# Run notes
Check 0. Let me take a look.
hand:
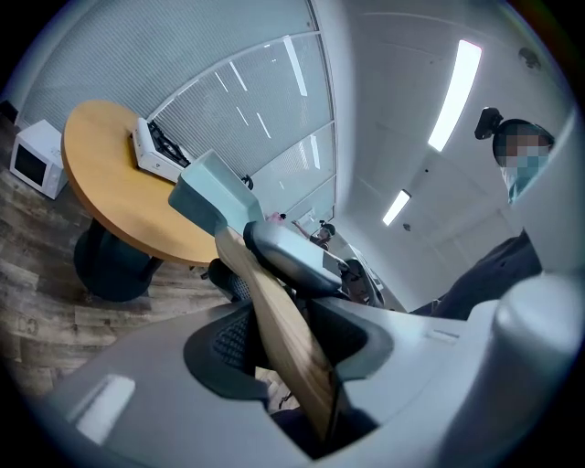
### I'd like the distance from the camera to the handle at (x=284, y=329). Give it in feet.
Close to 0.2 feet.

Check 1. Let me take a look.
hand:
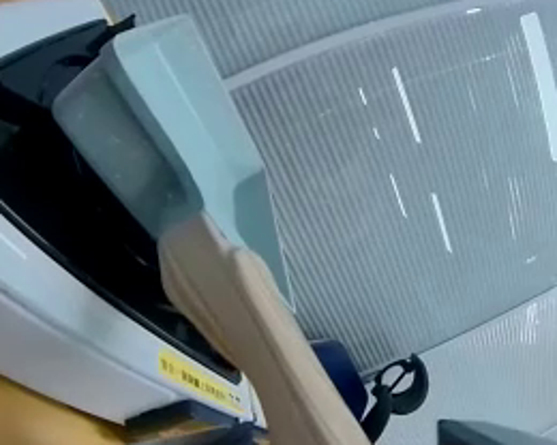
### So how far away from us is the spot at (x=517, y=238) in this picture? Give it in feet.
The depth is 3.0 feet.

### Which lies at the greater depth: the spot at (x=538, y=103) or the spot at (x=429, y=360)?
The spot at (x=429, y=360), I'd say.

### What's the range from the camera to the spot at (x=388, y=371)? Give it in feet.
About 3.0 feet from the camera.

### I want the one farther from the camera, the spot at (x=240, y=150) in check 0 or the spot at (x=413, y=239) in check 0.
It's the spot at (x=413, y=239) in check 0.

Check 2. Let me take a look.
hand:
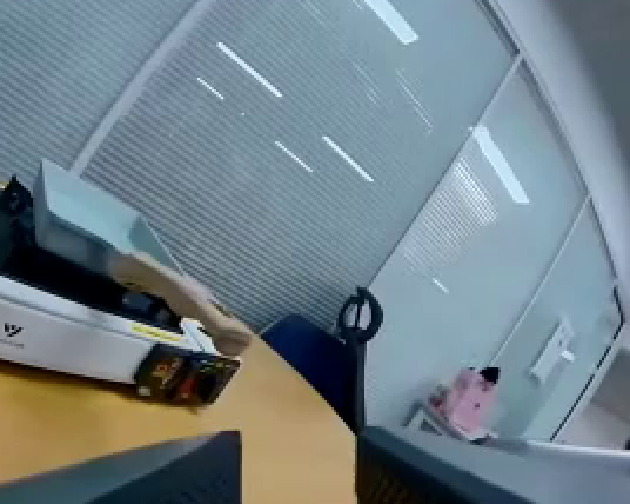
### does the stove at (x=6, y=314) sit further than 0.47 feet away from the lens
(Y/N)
Y

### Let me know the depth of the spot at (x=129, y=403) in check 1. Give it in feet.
Roughly 0.5 feet.

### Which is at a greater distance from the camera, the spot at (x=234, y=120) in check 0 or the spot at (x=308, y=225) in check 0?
The spot at (x=308, y=225) in check 0 is the more distant one.

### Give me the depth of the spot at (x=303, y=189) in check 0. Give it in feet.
Roughly 7.2 feet from the viewpoint.

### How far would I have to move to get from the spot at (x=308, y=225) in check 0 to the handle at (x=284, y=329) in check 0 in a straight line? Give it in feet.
About 10.8 feet.

